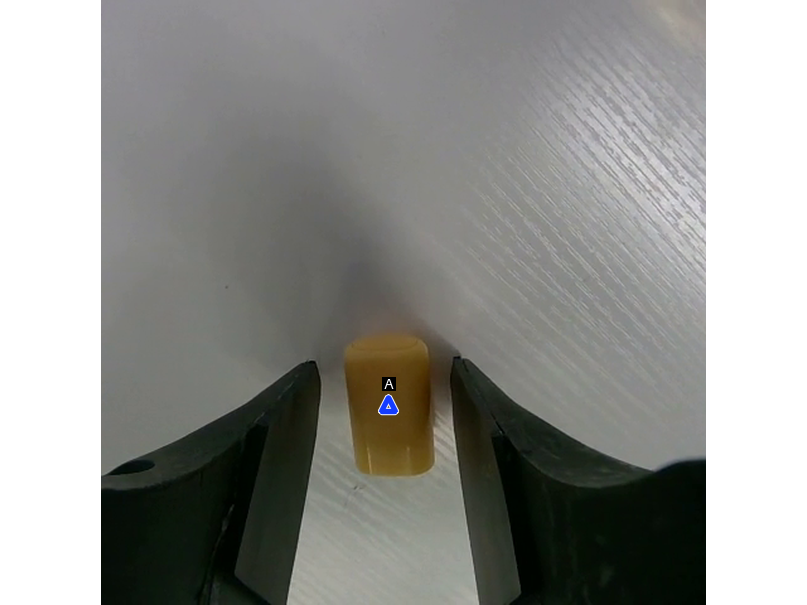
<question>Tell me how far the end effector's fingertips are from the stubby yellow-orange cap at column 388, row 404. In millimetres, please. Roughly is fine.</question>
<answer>17</answer>
